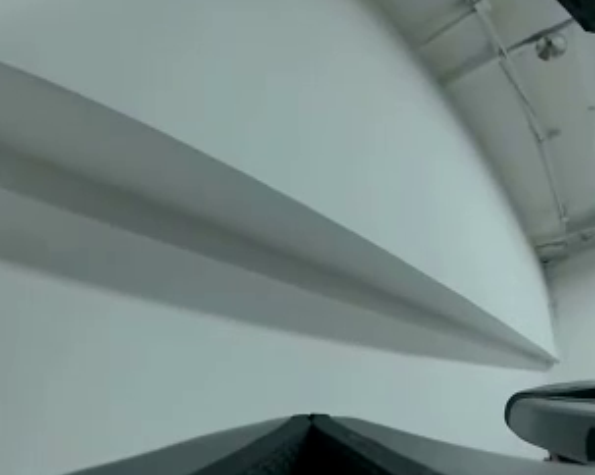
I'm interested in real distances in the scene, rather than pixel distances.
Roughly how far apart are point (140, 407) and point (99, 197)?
293 mm

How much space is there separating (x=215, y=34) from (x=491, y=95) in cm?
213.7

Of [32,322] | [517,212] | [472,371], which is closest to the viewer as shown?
[32,322]

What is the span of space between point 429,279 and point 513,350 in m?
1.728

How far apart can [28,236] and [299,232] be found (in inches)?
15.40

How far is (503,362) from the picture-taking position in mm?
1448

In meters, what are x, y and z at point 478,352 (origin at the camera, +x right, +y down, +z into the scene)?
(0.836, 0.514, 1.169)

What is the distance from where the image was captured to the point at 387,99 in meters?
0.862

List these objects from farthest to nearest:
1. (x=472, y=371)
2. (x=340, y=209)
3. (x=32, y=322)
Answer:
(x=472, y=371)
(x=340, y=209)
(x=32, y=322)

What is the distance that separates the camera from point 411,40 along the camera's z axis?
61.82 inches

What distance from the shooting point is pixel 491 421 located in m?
1.099

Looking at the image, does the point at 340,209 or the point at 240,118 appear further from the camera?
the point at 340,209

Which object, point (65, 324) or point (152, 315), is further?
point (152, 315)

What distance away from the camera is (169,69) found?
337 millimetres

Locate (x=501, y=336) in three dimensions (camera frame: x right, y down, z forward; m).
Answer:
(1.064, 0.494, 1.296)

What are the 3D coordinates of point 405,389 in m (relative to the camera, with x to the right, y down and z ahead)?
(0.292, 0.405, 0.703)

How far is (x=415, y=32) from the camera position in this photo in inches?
59.98

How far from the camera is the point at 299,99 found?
0.510 m

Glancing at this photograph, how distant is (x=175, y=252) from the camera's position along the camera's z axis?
0.432m

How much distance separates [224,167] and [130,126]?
117 millimetres

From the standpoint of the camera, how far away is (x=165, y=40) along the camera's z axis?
0.347 m

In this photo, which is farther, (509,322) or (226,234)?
(509,322)

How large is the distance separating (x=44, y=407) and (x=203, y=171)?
1.134 feet
